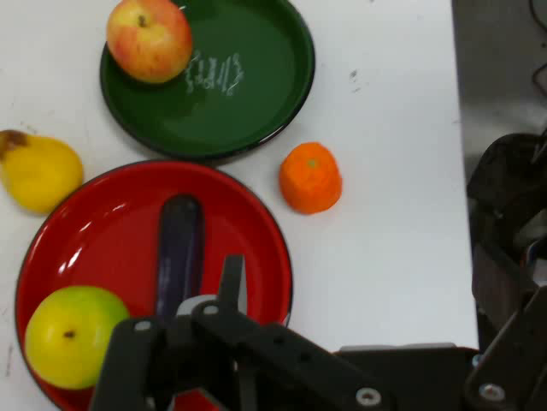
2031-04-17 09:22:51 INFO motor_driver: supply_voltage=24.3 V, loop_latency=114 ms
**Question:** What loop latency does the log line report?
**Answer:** 114 ms

**Question:** What's the camera's distance to the eggplant seen at (179, 258)? Reply in plain English.
**Answer:** Measured from the camera, the eggplant seen at (179, 258) is 43.6 centimeters away.

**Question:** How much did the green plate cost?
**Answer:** Can't tell from the photo.

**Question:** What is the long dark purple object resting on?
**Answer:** It is resting on the red plate.

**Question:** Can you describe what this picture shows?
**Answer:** A black robotic gripper is over a white table with a red plate and a green plate, some fruit on and around them, and a dark purple eggplant.

